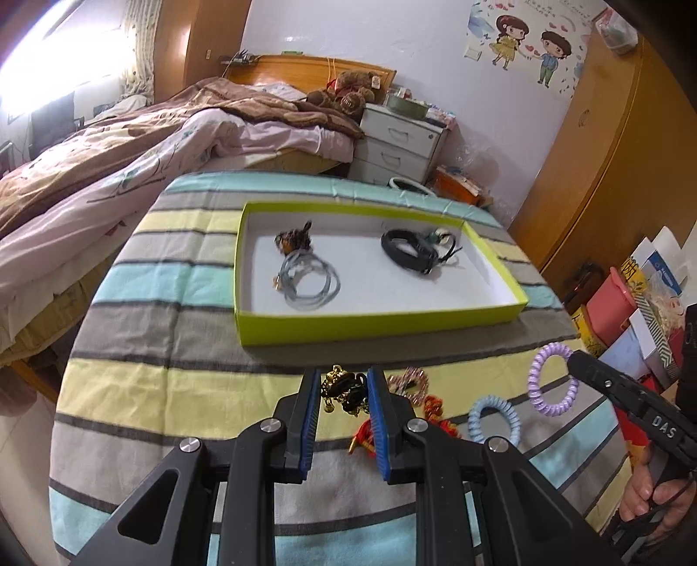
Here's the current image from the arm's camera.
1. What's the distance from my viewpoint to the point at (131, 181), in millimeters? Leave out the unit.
374
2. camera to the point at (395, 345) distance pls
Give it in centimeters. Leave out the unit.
20.7
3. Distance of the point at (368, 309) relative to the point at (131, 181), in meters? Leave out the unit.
0.549
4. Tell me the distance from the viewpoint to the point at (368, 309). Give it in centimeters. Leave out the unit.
22.4
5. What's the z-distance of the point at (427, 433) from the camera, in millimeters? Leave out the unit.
75
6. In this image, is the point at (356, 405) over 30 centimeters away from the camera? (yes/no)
no
